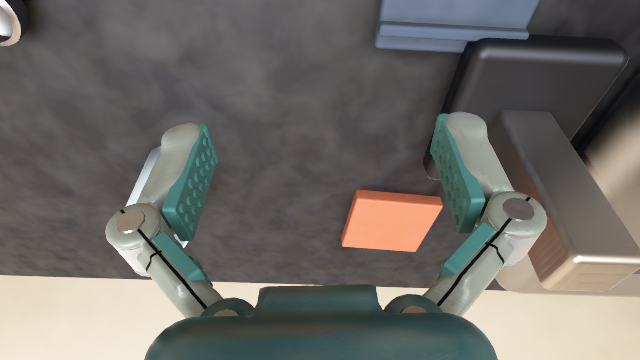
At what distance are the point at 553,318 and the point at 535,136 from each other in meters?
0.79

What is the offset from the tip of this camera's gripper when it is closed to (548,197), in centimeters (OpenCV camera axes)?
(16.0, 2.7, 14.3)

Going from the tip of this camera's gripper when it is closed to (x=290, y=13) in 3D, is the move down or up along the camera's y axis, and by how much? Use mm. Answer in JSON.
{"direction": "up", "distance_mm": 121}

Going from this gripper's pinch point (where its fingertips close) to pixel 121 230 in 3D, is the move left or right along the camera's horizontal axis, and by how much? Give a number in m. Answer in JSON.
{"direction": "left", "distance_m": 0.047}

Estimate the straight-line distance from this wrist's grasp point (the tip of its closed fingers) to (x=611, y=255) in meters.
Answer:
0.22

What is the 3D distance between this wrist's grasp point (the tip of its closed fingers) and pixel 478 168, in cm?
4.8

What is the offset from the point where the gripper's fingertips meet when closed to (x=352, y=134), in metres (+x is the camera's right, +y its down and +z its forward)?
(0.034, -0.034, 0.278)

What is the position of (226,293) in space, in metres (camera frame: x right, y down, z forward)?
(-0.225, 0.273, 0.892)

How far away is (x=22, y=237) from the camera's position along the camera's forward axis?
551 mm

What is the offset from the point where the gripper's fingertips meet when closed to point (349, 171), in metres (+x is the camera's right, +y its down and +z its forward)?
(0.034, 0.004, 0.320)

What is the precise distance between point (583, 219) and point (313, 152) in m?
0.26

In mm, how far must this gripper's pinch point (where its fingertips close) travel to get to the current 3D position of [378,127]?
280

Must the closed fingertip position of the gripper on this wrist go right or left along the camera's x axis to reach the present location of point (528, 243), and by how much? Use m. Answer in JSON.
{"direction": "right", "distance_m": 0.047}

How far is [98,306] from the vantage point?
2.806 feet

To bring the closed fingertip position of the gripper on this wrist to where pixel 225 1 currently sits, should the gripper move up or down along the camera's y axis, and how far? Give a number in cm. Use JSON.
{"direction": "up", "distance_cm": 12.7}

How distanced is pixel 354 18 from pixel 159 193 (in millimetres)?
258

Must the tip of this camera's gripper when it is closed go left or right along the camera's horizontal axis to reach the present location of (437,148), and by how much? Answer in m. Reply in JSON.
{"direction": "right", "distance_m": 0.035}

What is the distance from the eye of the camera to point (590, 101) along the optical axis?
1.053 ft

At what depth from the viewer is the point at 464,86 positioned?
0.32m

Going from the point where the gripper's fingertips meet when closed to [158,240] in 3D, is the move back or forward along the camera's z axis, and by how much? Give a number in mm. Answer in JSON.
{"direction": "back", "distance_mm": 33}
